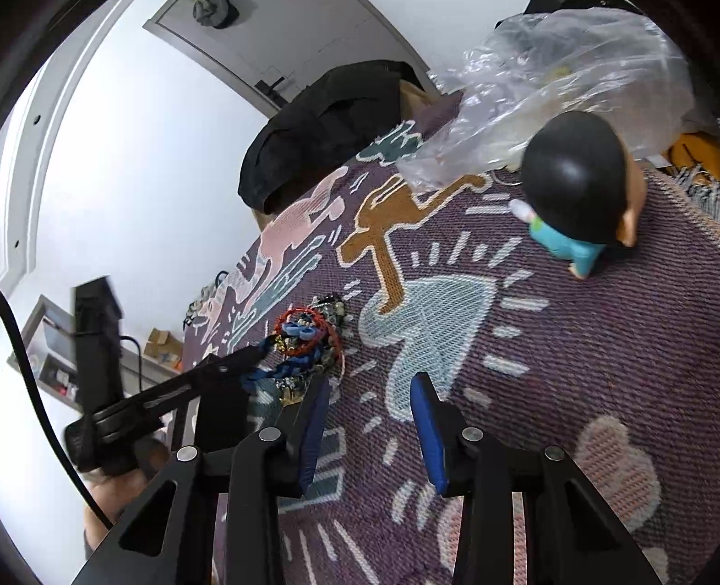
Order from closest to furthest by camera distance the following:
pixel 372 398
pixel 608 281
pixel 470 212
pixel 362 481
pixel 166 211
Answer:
pixel 608 281 < pixel 362 481 < pixel 372 398 < pixel 470 212 < pixel 166 211

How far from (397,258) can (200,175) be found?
170.4cm

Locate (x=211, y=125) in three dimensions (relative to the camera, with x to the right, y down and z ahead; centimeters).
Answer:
(-84.9, -96.9, 125.1)

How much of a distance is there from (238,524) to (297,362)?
0.182m

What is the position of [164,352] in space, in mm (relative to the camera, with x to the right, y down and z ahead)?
(-1840, 535, 2147)

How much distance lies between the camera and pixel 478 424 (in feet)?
0.414

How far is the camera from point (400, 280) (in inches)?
8.99

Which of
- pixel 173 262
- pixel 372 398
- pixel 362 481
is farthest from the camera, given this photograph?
pixel 173 262

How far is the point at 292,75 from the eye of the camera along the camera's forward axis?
1158 millimetres

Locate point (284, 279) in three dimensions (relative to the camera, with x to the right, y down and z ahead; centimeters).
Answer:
(-10.4, -1.8, 38.2)

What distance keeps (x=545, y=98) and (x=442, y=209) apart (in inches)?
5.62

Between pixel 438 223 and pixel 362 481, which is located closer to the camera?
pixel 362 481

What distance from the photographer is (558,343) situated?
0.118 m

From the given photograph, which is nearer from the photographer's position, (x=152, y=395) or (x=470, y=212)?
(x=152, y=395)

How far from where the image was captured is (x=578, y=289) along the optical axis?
4.86 inches

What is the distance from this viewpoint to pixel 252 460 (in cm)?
6.3

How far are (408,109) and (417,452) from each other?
0.570 metres

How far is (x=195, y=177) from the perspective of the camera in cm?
142.4

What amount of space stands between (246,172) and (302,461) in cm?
72.2

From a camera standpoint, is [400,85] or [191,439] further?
[400,85]

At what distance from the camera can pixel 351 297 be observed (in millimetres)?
259

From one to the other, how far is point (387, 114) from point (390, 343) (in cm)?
47.7

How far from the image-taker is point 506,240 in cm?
17.6
